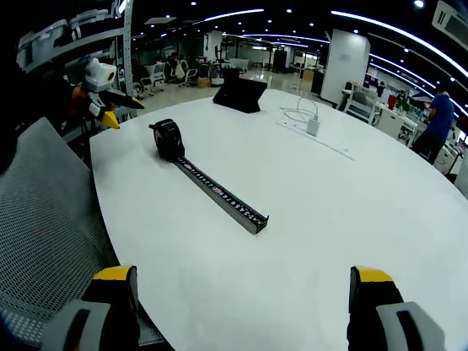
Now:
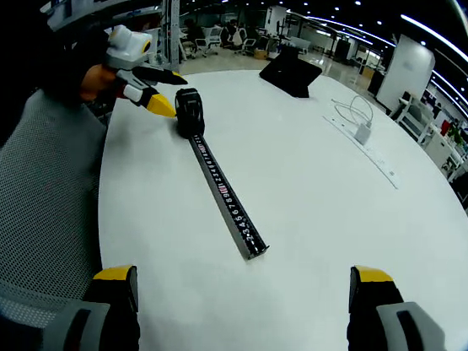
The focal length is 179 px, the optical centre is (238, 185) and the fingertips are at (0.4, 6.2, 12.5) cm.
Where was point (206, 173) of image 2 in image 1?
[198, 183]
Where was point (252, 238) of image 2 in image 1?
[253, 217]
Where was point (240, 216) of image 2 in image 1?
[238, 204]
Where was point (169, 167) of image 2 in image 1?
[163, 187]
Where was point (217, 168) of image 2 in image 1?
[206, 177]
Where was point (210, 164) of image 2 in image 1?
[199, 176]
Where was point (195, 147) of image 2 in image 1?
[181, 167]
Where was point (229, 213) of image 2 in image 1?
[229, 204]
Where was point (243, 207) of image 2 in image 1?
[237, 198]
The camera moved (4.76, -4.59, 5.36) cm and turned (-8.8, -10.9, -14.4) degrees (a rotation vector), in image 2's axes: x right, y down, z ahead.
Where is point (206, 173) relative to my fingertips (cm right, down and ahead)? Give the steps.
Match in image 1: (198, 183)
Lens distortion: small
Without the rotation = (198, 183) rotated by (8.8, 10.9, 14.4) degrees = (237, 150)
Parallax in x = 237 - 206 = 31 px
Pixels from centre = 237 - 238 = -1 px
Depth = (focal length · move right - pixels from centre · move ahead) / parallax = (179 · 4.76 - (-1) · 5.36) / 31 = (852.04 - (-5.36)) / 31 = 857.4 / 31 = 27.7 cm
Right of the camera = (x - centre x) · depth / focal length = (206 - 238) · 27.7 / 179 = -5.0 cm
Down from the camera = (y - centre y) · depth / focal length = (173 - 185) · 27.7 / 179 = -1.9 cm
Offset = (right, down, depth) - fingertips = (-5.0, -1.9, 27.7) - (0.4, 6.2, 12.5) = (-5.4, -8.1, 15.2) cm
Would the fingertips close on that exact spot? no
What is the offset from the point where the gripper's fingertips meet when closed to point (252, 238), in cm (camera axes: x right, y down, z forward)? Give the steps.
Match in image 1: (253, 217)
Lens distortion: small
Without the rotation = (253, 217) rotated by (8.8, 10.9, 14.4) degrees = (282, 197)
Parallax in y = 197 - 238 = -41 px
Pixels from centre = 197 - 185 = 12 px
Depth = (focal length · move down - pixels from centre · move ahead) / parallax = (179 · (-4.59) - 12 · 5.36) / (-41) = (-821.61 - 64.32) / (-41) = -885.93 / (-41) = 21.6 cm
Right of the camera ≈ 1.8 cm
Down from the camera ≈ 6.6 cm
Offset = (right, down, depth) - fingertips = (1.8, 6.6, 21.6) - (0.4, 6.2, 12.5) = (1.4, 0.4, 9.1) cm
Would the fingertips close on that exact spot? no
